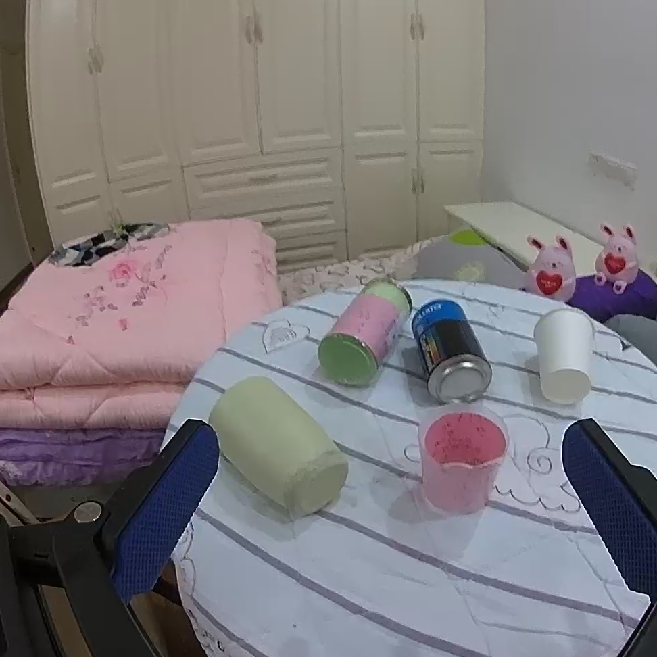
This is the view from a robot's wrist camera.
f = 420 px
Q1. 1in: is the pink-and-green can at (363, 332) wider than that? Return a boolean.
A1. True

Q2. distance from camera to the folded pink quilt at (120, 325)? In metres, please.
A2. 0.829

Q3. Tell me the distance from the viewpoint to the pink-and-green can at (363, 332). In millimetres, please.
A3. 419

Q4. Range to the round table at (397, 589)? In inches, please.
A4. 9.2

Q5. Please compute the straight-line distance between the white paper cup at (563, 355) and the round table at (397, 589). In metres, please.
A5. 0.268

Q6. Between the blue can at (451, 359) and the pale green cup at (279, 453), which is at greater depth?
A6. blue can

